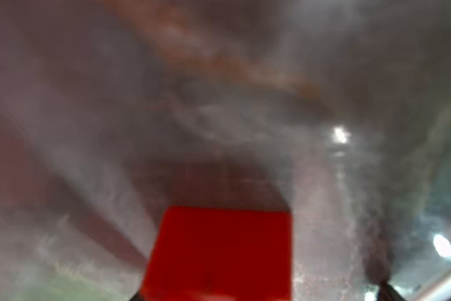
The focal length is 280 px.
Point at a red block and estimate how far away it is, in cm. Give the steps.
Location: (217, 283)
Endpoints: (140, 291), (291, 299)
Apparent size = sqrt((291 - 140)**2 + (299 - 291)**2) = 151 px
Real size ~ 3.3 cm
Distance = focal length * real size / apparent size = 280 * 3.3 / 151 = 6.1 cm
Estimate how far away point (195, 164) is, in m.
0.061
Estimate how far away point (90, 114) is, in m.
0.053
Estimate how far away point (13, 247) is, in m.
0.097
